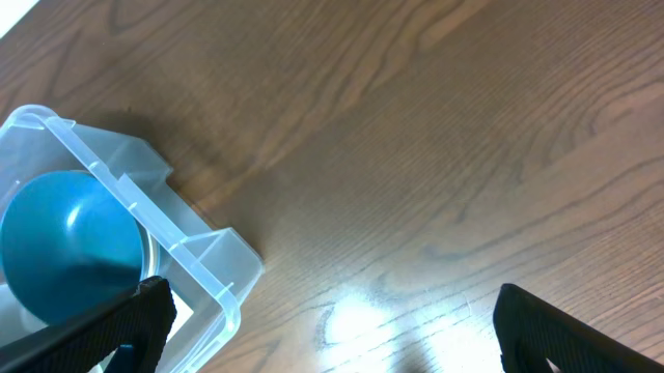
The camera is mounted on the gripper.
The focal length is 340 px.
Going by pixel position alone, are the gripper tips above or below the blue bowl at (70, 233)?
The gripper tips appear below the blue bowl at (70, 233) in the photo.
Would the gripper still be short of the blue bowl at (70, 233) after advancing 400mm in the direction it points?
No.
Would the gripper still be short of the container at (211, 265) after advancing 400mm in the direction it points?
No.
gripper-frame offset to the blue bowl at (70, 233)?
You'd move 31.6cm to the left, 15.1cm down and 27.0cm forward.
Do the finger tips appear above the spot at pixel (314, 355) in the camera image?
Yes.
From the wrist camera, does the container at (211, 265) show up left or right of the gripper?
From what I can see, left.
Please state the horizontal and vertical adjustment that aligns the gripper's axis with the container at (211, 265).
The in-plane displacement from the gripper axis to the container at (211, 265) amounts to 11.3cm to the left and 13.0cm down.
